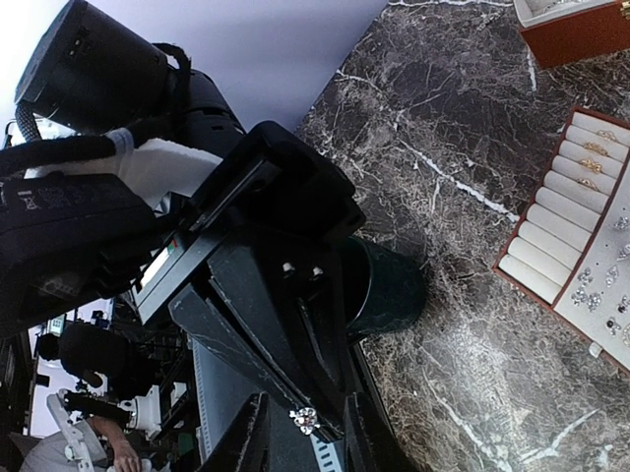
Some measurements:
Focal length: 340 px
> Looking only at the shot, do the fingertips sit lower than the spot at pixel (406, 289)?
Yes.
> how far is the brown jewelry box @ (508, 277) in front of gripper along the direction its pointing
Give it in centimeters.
12.8 cm.
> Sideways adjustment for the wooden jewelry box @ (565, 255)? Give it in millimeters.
185 mm right.
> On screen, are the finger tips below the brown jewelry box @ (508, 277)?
Yes.
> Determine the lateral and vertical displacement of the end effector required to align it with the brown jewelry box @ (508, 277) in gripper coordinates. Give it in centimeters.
15.4 cm right, then 3.8 cm down.
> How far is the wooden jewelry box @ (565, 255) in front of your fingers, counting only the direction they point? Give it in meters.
0.106 m.
